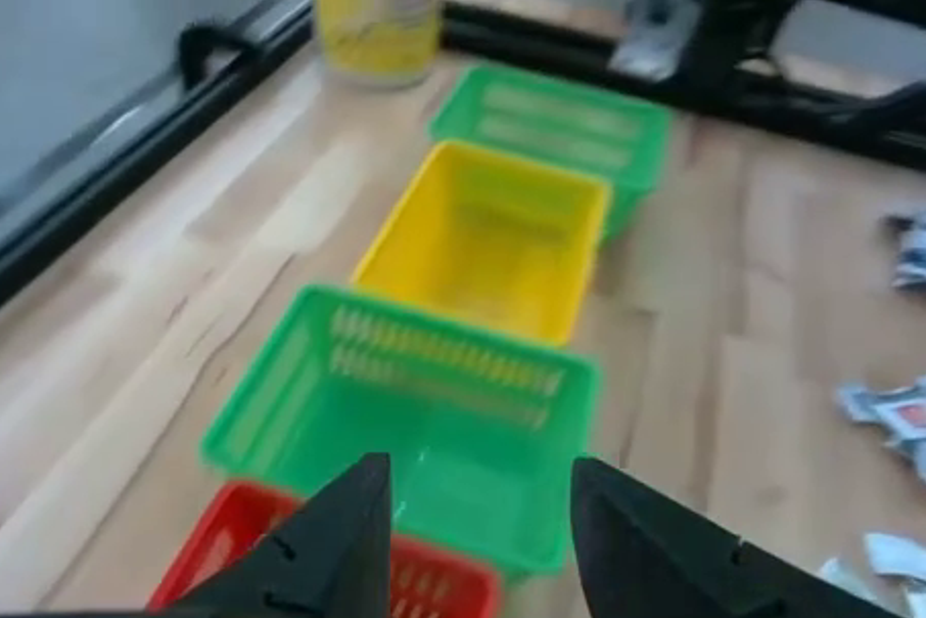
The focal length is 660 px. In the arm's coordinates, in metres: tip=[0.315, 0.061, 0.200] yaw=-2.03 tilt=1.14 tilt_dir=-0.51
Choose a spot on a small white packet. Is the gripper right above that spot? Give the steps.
Small white packet: at (902, 557)
Spot straight below the gripper: below the image
Offset right in the image ~ 0.238 m
Offset up in the image ~ 0.098 m
Image right, in the arm's axes = (cos(yaw), sin(yaw)) = (cos(-2.03), sin(-2.03)) = (-0.443, -0.896)
Image up, in the arm's axes = (-sin(yaw), cos(yaw)) = (0.896, -0.443)
Move = offset right * image right + offset up * image up = 0.238 * (-0.443, -0.896) + 0.098 * (0.896, -0.443) = (-0.018, -0.257) m
New position = tip + move = (0.315, 0.061) + (-0.018, -0.257) = (0.297, -0.196) m
Distance to move = sqrt((-0.018)**2 + (-0.257)**2) = 0.258 m
Lined up (within 0.02 m)? 0.258 >= 0.02, so no
